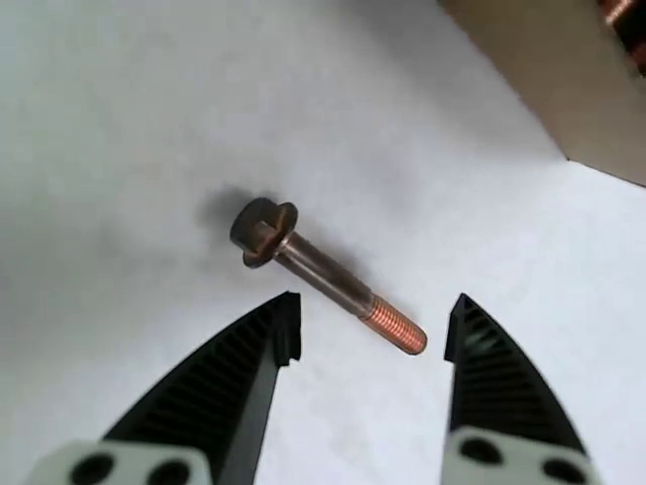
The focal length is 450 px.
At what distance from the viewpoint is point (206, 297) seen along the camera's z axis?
0.143 metres

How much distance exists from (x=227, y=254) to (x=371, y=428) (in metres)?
0.087

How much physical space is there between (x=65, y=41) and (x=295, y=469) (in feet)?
0.512

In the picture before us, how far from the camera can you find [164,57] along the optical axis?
0.119m

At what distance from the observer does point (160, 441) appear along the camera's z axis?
0.265 ft

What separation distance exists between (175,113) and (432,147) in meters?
0.075

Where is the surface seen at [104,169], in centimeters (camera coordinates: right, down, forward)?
(-6.0, -2.0, 12.6)

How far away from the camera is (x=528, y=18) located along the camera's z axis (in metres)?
0.096

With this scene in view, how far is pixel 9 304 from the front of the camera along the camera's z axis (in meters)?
0.135

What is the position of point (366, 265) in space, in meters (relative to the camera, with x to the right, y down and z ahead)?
(0.014, 0.008, 0.148)

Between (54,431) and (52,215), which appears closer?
(52,215)

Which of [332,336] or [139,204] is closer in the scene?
[139,204]

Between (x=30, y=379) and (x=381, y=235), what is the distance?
0.119 meters

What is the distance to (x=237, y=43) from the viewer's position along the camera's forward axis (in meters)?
0.121

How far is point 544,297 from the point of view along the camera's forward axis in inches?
6.39

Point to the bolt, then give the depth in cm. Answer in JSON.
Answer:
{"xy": [323, 278], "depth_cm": 13.6}

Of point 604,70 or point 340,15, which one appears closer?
point 604,70

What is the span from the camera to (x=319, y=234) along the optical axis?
0.466ft
